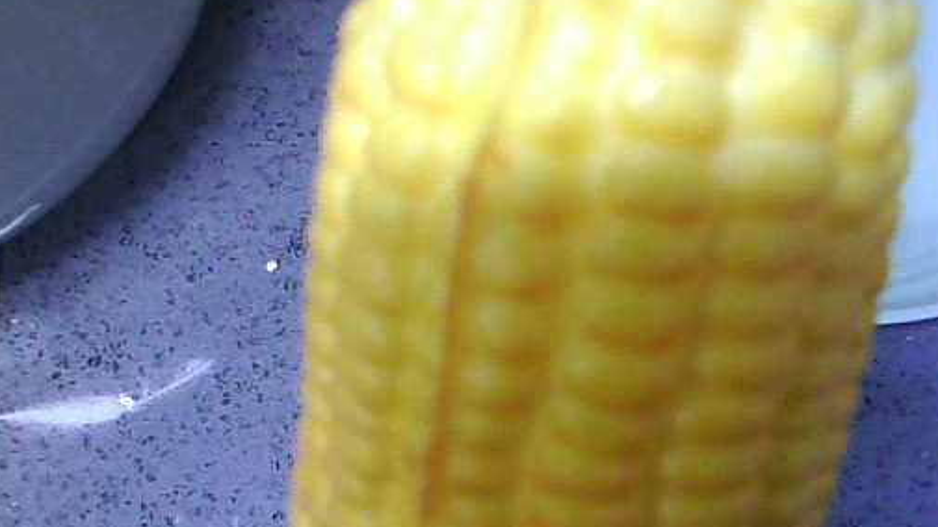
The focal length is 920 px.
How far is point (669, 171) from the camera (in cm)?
6.1
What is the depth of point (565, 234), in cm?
6.2
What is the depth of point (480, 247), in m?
0.063
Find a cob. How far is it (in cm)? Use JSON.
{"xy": [617, 164], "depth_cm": 6.1}
